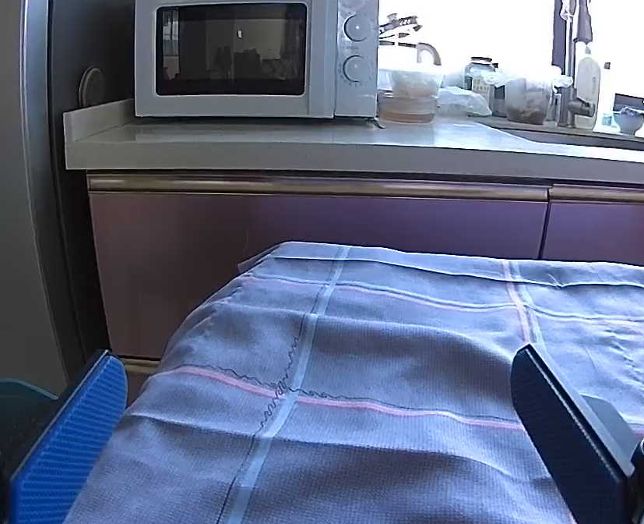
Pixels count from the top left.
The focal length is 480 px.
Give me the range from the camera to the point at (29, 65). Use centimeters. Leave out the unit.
52.0
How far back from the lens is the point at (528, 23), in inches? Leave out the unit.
48.8
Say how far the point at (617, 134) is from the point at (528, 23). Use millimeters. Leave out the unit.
433
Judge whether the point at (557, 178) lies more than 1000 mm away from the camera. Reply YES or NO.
NO
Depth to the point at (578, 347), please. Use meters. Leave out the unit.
0.336
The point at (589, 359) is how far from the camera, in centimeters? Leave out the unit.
32.0
